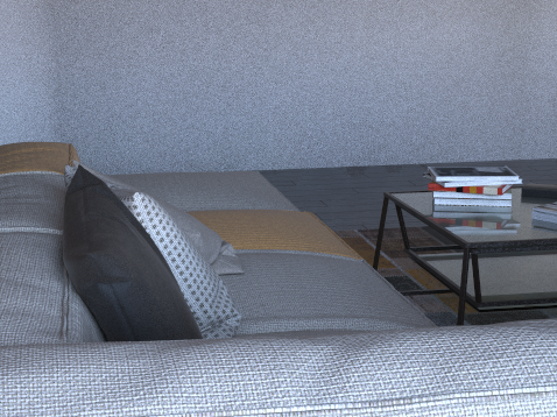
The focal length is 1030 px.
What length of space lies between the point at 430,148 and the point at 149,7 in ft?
6.56

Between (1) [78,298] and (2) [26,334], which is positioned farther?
(1) [78,298]

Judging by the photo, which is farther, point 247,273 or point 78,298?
point 247,273

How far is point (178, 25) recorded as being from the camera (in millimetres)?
6196

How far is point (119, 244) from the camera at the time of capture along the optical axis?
68.9 inches

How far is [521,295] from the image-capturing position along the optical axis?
10.4 feet

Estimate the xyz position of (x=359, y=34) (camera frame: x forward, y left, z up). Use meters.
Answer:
(6.43, -0.50, 1.08)

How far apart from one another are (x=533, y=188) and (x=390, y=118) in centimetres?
306

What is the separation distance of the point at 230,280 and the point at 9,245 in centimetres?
71

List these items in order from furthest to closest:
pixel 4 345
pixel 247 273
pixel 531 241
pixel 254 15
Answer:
pixel 254 15 > pixel 531 241 > pixel 247 273 > pixel 4 345

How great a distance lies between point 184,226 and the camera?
2404 mm

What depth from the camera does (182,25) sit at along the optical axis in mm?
6202

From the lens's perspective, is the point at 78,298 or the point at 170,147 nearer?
the point at 78,298

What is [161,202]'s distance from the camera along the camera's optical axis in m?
2.54

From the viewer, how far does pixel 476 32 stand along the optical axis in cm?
657

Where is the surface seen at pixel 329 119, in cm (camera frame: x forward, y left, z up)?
(650, -32, 56)

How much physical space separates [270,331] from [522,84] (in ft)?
16.0

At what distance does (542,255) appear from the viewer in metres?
3.62

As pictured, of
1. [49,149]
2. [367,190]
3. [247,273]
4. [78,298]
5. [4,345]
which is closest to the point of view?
[4,345]

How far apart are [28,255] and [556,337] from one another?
94 centimetres

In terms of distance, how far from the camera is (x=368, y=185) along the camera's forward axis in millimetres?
5950

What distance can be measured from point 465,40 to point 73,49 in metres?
2.45

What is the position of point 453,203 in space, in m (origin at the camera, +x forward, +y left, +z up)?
(3.43, -0.57, 0.02)
